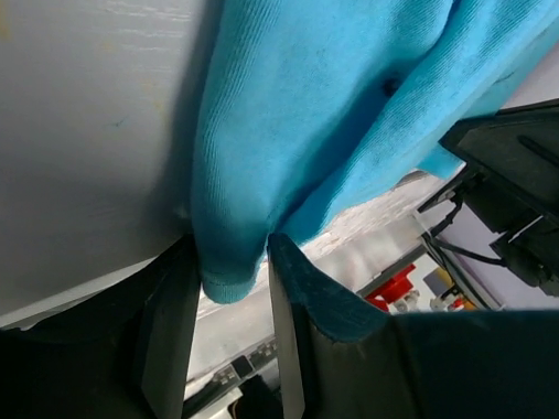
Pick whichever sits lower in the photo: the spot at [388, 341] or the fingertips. The spot at [388, 341].
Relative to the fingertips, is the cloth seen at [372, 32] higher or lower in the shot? Higher.
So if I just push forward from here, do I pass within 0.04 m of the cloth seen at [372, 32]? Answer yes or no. No.
